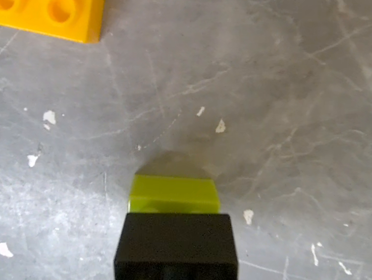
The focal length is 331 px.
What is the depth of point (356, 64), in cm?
12.6
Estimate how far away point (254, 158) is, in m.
0.131
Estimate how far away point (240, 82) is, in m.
0.125
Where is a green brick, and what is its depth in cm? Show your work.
Pixel: (173, 193)
Edge pixels: (130, 193), (218, 196)
Size in the image = √((218 - 130)² + (196 - 193)²) = 88 px
Actual size ≈ 3.1 cm
Distance from the camera = focal length · actual size / size in the image = 331 · 3.1 / 88 = 11.7 cm
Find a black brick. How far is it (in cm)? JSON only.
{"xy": [176, 250], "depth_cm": 8.4}
